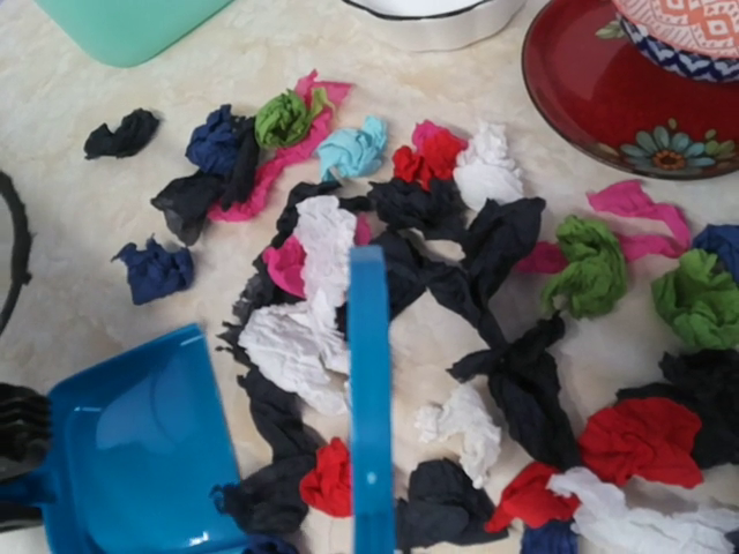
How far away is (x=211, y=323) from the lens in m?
0.331

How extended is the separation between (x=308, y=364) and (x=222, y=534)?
3.92 inches

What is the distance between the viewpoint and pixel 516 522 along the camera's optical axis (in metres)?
0.250

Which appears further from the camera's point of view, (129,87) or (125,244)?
(129,87)

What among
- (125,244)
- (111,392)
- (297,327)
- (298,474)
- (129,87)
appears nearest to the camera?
(298,474)

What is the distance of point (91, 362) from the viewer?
1.124 feet

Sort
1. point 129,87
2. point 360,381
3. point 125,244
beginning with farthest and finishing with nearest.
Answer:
point 129,87 → point 125,244 → point 360,381

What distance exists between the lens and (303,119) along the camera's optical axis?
34.8cm

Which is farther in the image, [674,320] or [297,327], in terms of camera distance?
[297,327]

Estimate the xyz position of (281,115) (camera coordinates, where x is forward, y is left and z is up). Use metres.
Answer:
(0.339, 0.049, 0.095)

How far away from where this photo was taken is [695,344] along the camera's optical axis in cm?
23.9

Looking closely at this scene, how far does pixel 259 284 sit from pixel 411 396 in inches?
3.86

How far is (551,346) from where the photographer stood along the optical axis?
0.909ft

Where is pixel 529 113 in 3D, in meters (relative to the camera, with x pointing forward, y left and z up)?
(0.331, -0.097, 0.096)

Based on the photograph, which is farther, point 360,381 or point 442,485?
point 442,485

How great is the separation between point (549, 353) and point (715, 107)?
17.1cm

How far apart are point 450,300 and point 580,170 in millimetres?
110

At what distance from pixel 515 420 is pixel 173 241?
0.764 feet

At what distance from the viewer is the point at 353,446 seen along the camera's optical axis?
4.11 inches

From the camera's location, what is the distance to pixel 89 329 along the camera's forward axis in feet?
1.157

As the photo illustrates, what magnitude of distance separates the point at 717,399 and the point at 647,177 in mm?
124

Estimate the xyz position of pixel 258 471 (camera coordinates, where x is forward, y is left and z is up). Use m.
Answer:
(0.282, 0.052, -0.096)

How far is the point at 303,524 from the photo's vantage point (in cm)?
27.4
